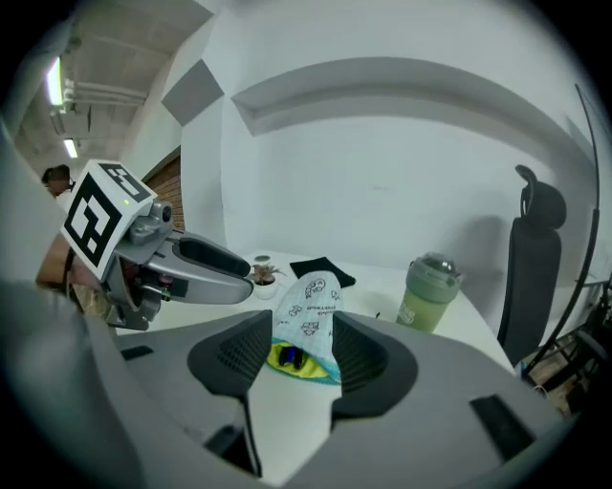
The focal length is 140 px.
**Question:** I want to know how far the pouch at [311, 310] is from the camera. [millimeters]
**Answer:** 204 mm

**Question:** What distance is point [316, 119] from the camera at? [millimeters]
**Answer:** 498 mm

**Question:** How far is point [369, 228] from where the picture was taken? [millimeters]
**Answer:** 534 mm

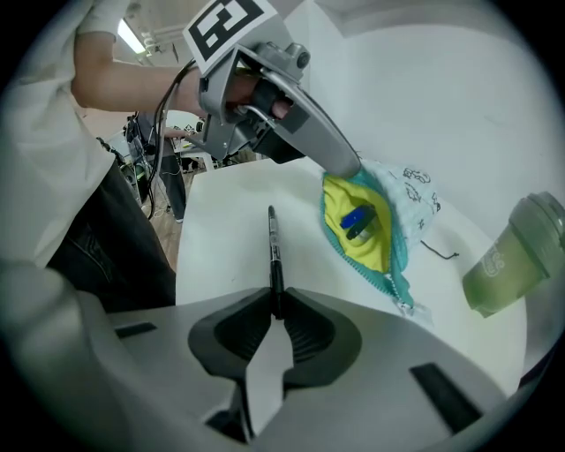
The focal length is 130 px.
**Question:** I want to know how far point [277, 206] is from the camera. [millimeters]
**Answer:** 211 mm

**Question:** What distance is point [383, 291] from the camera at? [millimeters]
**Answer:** 103 mm

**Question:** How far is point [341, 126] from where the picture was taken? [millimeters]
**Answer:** 525 mm

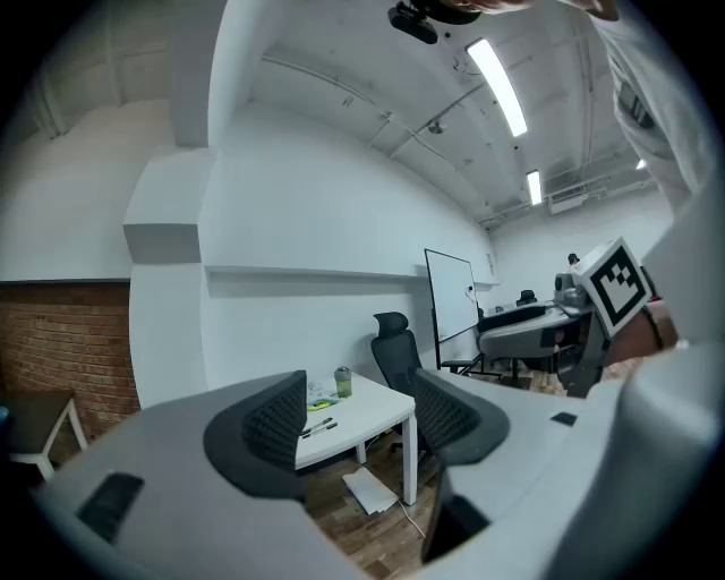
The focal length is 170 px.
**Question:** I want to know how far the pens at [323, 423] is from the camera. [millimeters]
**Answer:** 553 mm

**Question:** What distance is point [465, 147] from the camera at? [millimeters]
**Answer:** 1853 mm

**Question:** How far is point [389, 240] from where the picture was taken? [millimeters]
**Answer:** 1528 mm

